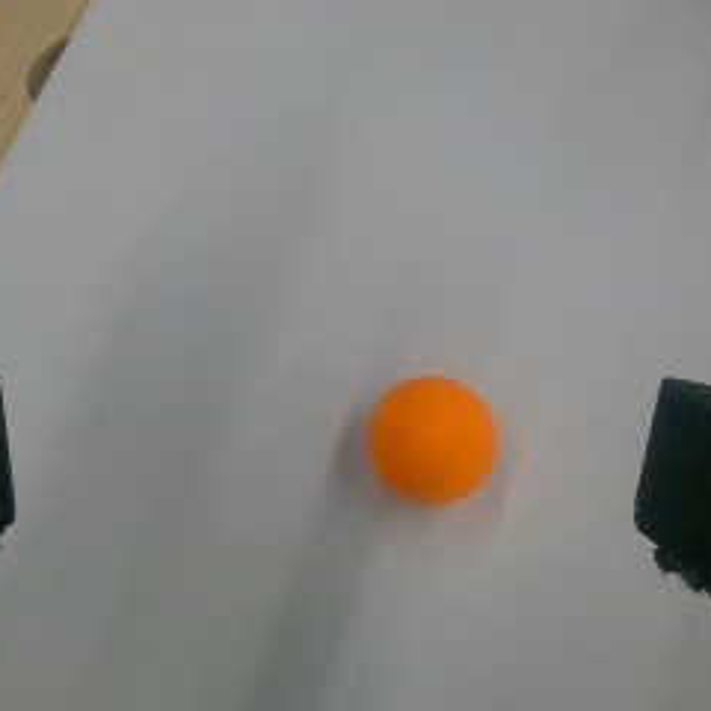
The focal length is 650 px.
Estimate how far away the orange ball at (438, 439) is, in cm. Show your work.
Actual span ~ 3.9 cm
Edge pixels: (368, 439), (496, 439)
Span in pixels = 496 - 368 = 128 px
Depth = focal length * actual span / span in pixels = 650 * 3.9 / 128 = 19.8 cm
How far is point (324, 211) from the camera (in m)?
0.271
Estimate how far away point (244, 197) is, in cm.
28.3
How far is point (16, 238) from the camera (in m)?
0.305
